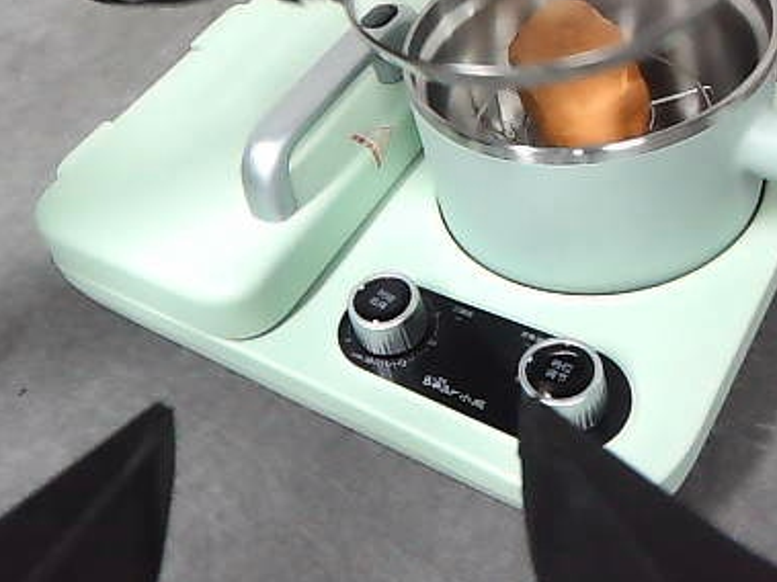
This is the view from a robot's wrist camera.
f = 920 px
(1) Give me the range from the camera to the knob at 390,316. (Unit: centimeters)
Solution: About 39.6 cm.
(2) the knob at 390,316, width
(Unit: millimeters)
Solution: I'd say 34 mm.
